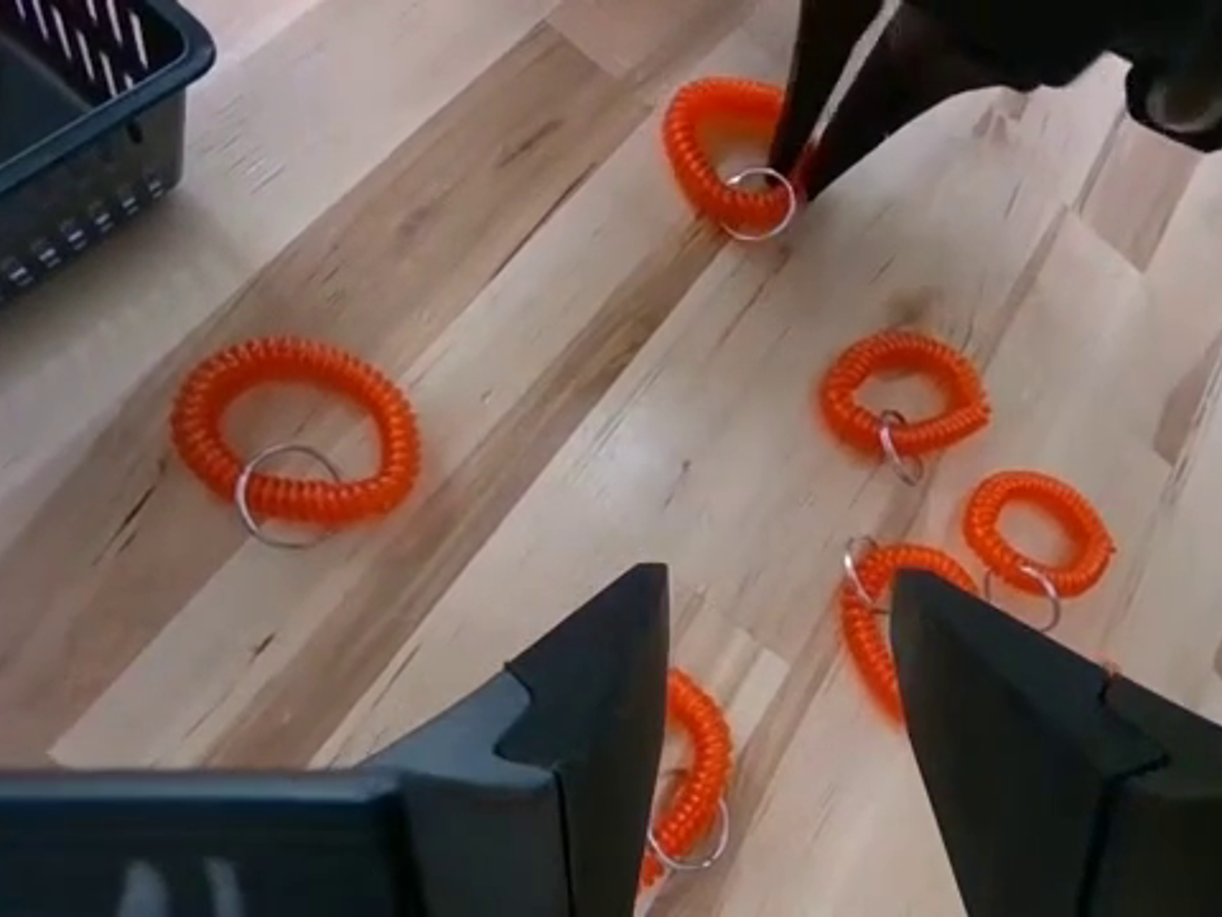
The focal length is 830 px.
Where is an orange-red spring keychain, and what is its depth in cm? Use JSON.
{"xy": [266, 360], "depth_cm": 20.4}
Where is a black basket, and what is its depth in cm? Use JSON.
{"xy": [90, 131], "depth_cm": 15.7}
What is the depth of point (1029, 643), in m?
0.083
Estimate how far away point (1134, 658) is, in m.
0.278
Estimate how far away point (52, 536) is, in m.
0.183
